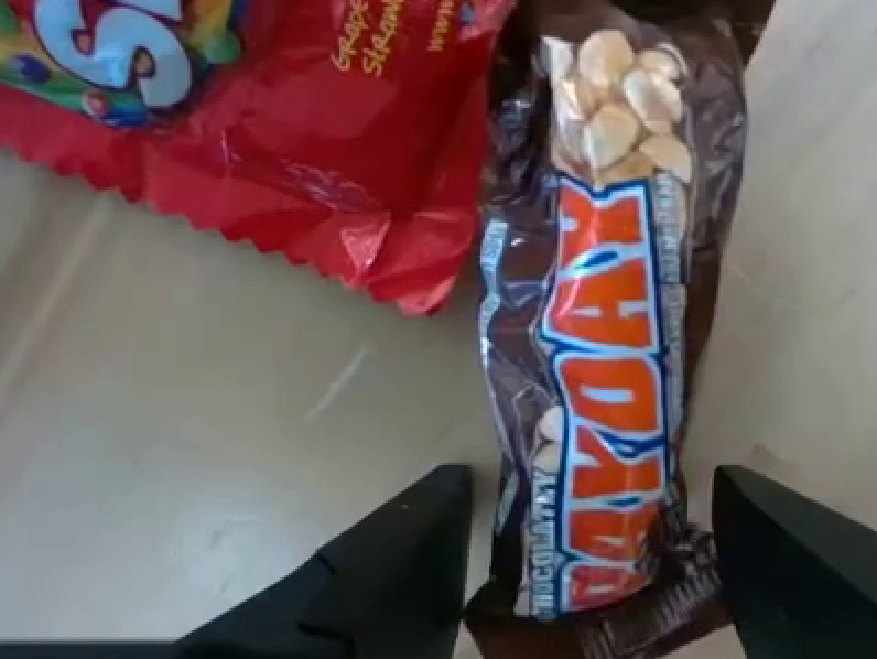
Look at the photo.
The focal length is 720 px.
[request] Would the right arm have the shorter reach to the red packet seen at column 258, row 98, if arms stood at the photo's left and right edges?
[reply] no
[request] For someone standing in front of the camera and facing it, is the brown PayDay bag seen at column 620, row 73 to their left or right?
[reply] left
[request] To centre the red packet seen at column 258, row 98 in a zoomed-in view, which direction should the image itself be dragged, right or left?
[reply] right
